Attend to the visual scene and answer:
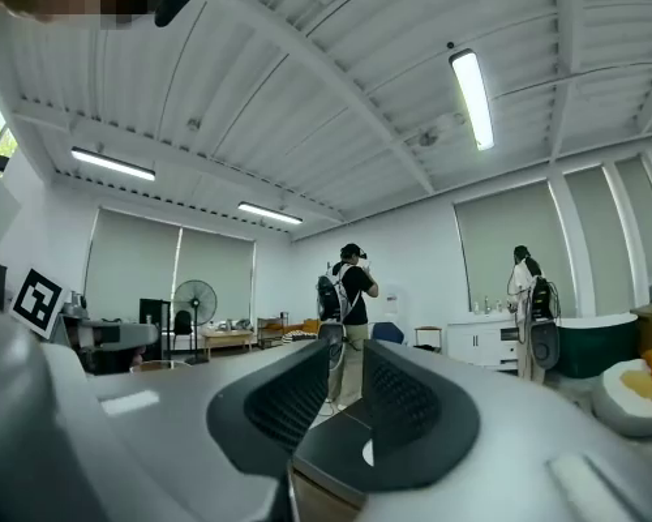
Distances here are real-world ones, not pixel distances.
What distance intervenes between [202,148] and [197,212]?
6.921ft

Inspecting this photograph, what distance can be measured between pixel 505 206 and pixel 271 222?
448.2 centimetres

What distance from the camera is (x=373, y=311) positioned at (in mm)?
3424

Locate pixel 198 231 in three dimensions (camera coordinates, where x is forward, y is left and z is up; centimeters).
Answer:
(388.1, 275.9, 58.9)

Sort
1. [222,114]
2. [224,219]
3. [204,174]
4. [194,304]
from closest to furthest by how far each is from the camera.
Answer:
1. [222,114]
2. [204,174]
3. [194,304]
4. [224,219]

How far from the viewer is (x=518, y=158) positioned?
1.765 meters

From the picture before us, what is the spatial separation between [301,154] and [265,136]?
1.634 ft

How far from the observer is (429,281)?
111.33 inches

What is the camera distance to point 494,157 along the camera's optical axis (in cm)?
195.0

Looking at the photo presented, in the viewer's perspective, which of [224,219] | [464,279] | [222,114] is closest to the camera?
[222,114]

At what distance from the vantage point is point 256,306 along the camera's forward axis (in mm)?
4442

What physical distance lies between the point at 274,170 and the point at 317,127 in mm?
947

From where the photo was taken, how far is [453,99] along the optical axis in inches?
50.46

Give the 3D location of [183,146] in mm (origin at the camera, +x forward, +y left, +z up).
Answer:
(1878, 1750, 1325)

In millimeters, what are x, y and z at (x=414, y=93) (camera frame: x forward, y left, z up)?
(1299, -771, 1492)

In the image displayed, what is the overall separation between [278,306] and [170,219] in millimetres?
3080

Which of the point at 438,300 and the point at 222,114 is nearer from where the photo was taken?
the point at 222,114

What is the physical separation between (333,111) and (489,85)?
1524mm

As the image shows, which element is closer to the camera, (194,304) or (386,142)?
(386,142)

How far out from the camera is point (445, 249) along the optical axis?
2.721 meters

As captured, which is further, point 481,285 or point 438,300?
point 438,300

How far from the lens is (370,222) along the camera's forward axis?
3.692m

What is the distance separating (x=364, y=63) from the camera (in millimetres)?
1079
